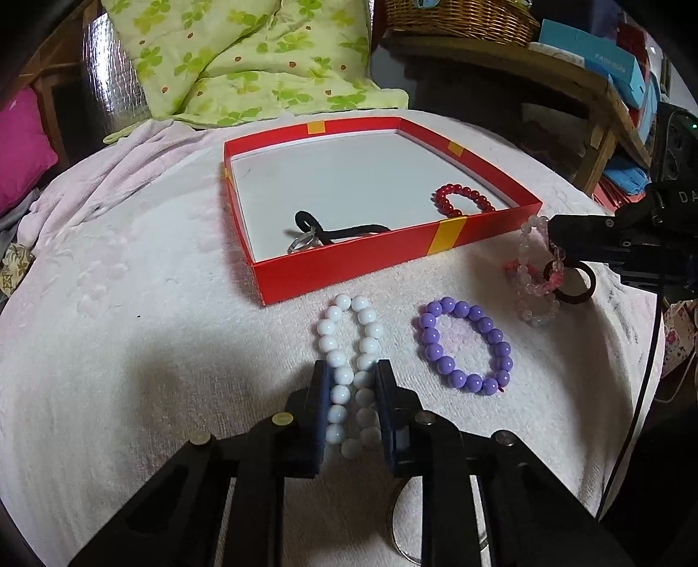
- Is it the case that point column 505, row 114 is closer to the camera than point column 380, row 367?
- No
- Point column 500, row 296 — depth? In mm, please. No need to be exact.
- 157mm
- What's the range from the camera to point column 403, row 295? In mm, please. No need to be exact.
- 156mm
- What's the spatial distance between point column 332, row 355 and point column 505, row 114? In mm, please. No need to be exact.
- 990mm
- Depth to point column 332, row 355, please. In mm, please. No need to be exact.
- 130mm
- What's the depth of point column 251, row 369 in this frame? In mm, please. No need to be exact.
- 129mm
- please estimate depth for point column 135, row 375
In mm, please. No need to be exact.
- 120mm
